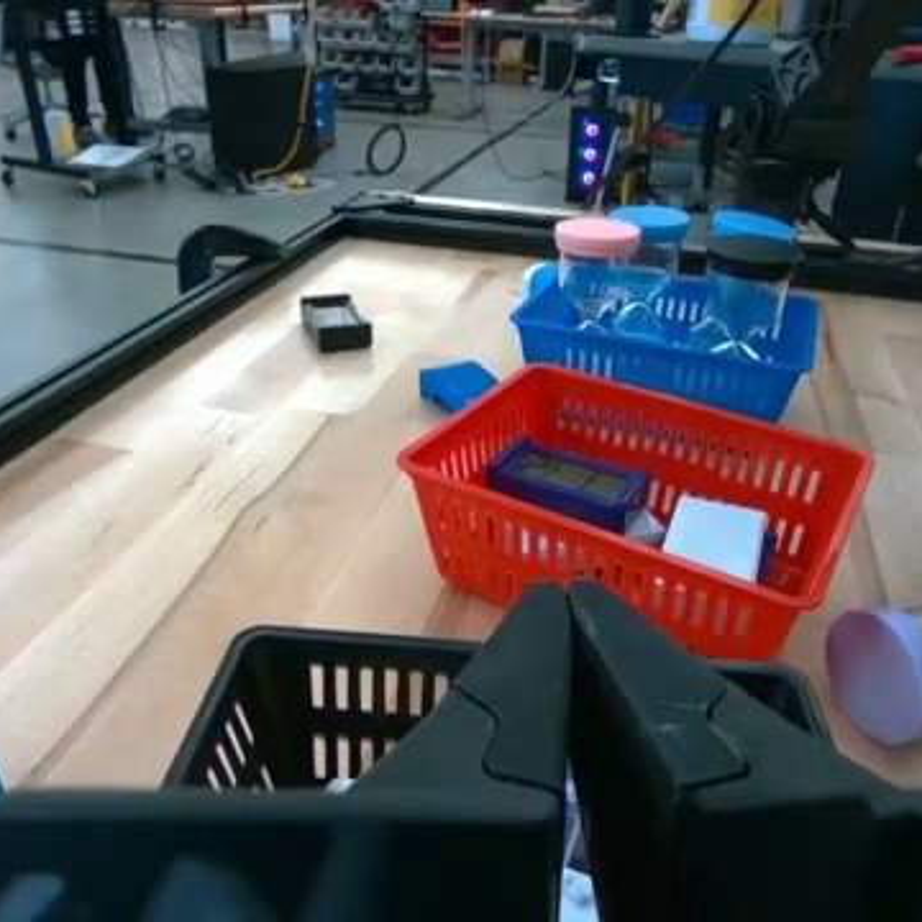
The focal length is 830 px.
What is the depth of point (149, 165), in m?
4.310
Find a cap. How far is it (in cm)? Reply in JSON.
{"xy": [598, 239], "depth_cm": 41.1}
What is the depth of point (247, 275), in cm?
60.4
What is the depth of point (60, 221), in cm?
361.1
